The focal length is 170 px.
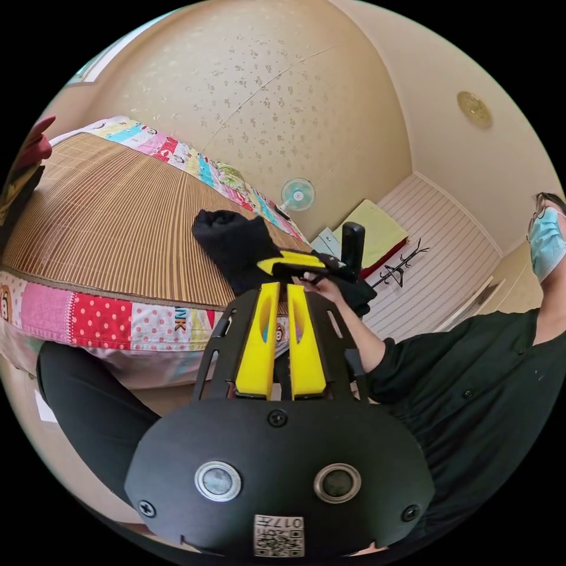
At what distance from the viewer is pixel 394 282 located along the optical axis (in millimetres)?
2474

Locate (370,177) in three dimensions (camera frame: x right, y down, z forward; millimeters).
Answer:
(1418, -1886, 2242)

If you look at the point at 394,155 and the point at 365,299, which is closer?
the point at 365,299

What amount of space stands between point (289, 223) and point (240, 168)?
869mm

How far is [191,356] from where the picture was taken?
35.2 cm

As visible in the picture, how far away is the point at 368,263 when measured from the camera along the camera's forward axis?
8.383ft

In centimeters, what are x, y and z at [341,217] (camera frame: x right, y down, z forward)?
(98.5, -128.4, 278.0)

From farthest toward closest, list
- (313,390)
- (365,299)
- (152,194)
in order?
(365,299)
(152,194)
(313,390)

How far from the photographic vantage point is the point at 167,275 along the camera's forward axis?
0.358 meters

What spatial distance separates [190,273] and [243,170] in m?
1.753

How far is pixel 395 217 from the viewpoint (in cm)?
250.1

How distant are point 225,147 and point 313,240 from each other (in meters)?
2.054

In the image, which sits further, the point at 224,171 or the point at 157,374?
the point at 224,171

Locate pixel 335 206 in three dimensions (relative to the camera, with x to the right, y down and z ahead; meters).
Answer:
(0.821, -1.384, 2.531)

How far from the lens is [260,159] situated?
5.098 feet

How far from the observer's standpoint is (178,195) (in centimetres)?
58.0

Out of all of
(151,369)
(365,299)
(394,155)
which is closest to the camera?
(151,369)

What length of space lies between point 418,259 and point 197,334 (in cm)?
311.4

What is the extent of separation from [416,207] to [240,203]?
9.961 ft

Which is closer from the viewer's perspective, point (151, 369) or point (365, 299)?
point (151, 369)

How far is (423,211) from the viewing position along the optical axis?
2.188 m

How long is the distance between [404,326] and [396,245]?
1.331 m

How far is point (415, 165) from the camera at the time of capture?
6.911 feet
